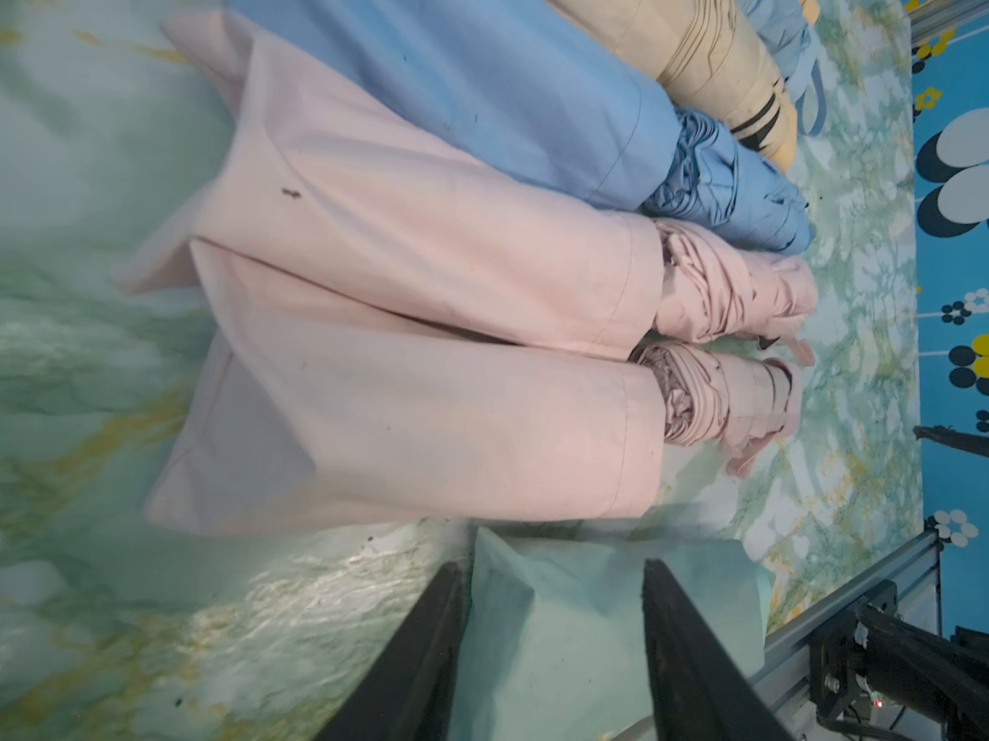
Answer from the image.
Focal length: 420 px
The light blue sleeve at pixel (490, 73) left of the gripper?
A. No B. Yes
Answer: B
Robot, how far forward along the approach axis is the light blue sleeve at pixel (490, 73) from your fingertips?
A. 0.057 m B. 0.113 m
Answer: B
